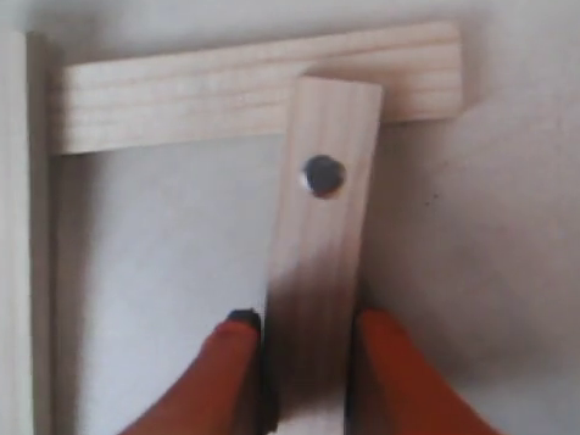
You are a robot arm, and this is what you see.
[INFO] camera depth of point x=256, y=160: 125 millimeters.
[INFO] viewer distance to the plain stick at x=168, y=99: 117 millimeters.
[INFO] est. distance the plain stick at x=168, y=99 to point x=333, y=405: 66 millimeters.
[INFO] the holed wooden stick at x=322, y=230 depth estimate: 106 millimeters.
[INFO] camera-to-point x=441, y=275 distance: 120 millimeters.
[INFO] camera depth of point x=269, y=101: 114 millimeters.
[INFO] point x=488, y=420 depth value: 122 millimeters.
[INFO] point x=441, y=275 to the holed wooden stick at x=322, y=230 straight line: 30 millimeters.
